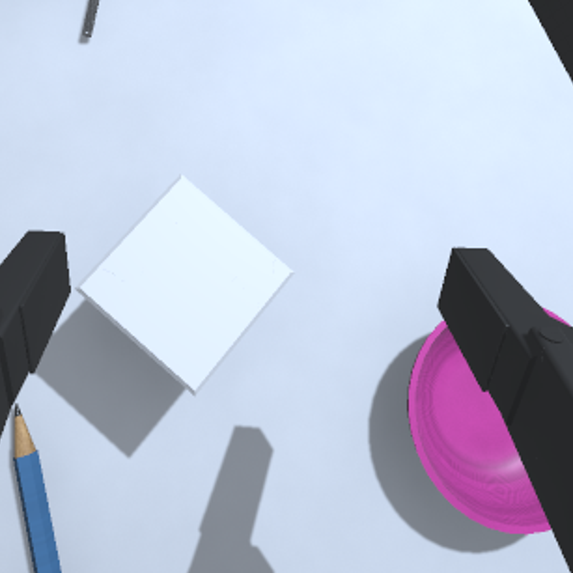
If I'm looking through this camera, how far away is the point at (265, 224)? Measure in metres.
0.266 meters

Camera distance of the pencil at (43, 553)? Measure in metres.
0.227 meters

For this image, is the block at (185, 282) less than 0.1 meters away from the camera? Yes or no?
No

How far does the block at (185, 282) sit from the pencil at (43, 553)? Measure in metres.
0.126 meters

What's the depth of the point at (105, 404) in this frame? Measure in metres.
0.244 meters

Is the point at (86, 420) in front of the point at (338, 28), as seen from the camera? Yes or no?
Yes

